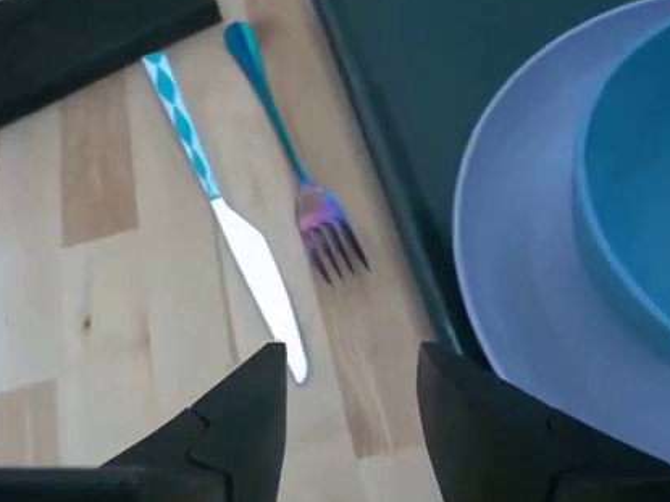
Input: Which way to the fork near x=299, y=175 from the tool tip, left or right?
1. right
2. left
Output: 2
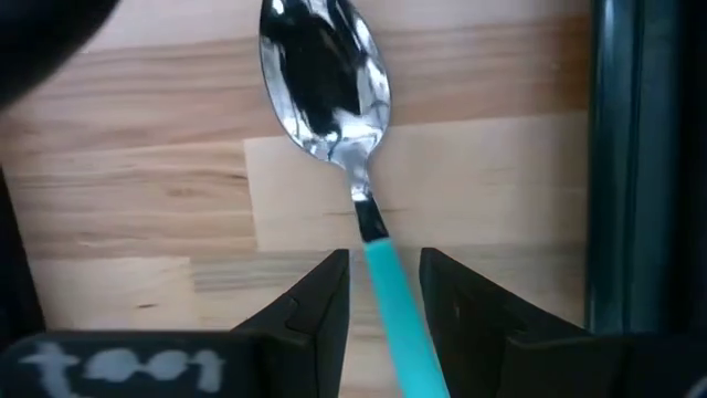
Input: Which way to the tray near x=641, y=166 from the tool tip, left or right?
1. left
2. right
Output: 2
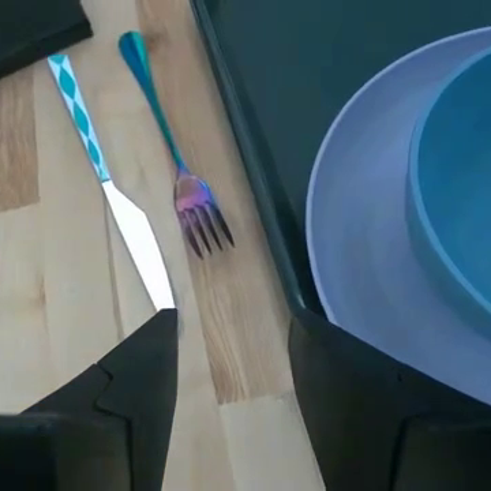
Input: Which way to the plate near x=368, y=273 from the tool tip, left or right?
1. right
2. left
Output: 1
